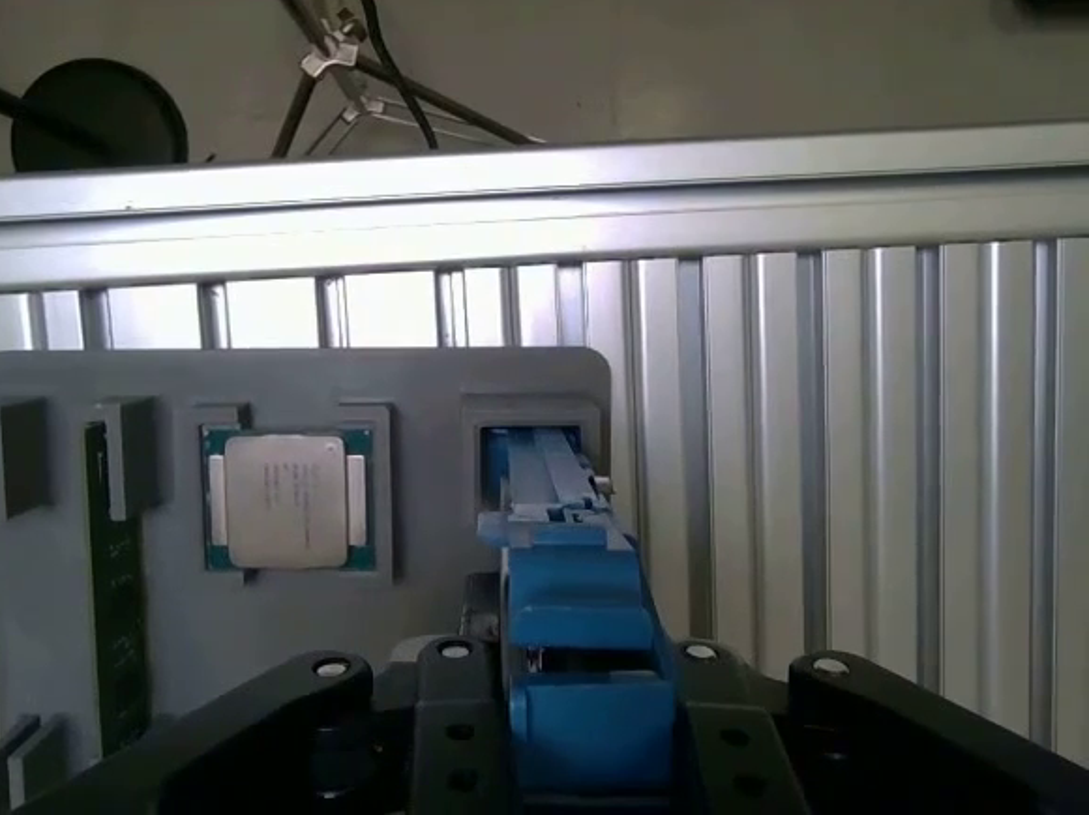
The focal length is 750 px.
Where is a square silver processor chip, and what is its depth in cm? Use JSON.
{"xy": [287, 478], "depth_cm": 22.9}
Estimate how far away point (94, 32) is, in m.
1.043
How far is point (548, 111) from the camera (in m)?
1.064
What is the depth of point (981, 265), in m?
0.255
